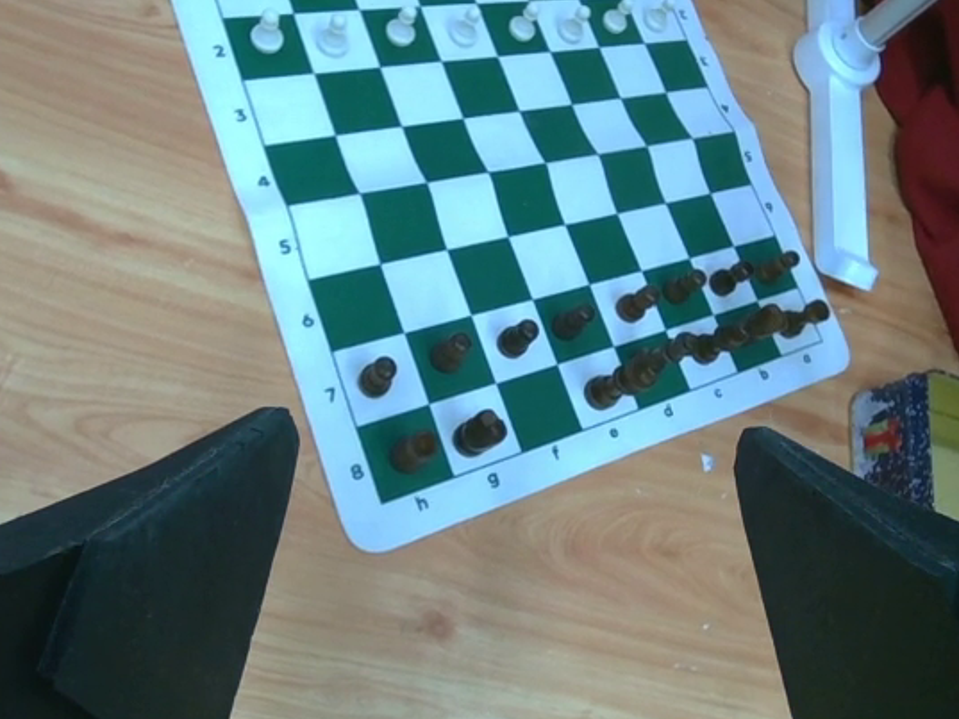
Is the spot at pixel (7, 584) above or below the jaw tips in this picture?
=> Below.
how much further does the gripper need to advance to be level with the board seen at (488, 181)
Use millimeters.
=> 254 millimeters.
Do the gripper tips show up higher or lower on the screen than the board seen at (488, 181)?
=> Lower.
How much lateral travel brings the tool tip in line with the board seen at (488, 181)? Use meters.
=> 0.019 meters to the left.
